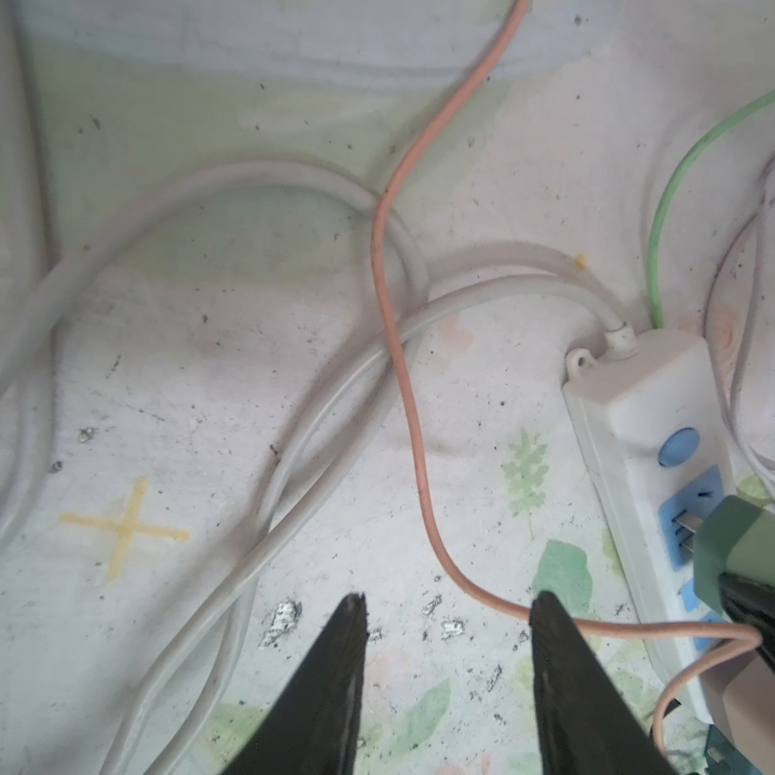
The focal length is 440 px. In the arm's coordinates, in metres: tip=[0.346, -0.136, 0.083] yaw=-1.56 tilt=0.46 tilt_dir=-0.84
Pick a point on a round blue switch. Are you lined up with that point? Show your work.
Round blue switch: at (679, 445)
Spot straight below the gripper: (378, 488)
Error right in the picture ≈ 0.114 m
Error up in the picture ≈ 0.011 m
Picture right, in the arm's axes = (cos(yaw), sin(yaw)) = (cos(-1.56), sin(-1.56)) = (0.011, -1.000)
Picture up, in the arm's axes = (-sin(yaw), cos(yaw)) = (1.000, 0.011)
Move = error right × picture right + error up × picture up = 0.114 × (0.011, -1.000) + 0.011 × (1.000, 0.011) = (0.012, -0.114) m
Target = tip + move = (0.346, -0.136) + (0.012, -0.114) = (0.358, -0.250) m
Distance to move = √(0.012² + (-0.114)²) = 0.115 m
Lined up (within 0.02 m)? 0.115 ≥ 0.02, so no
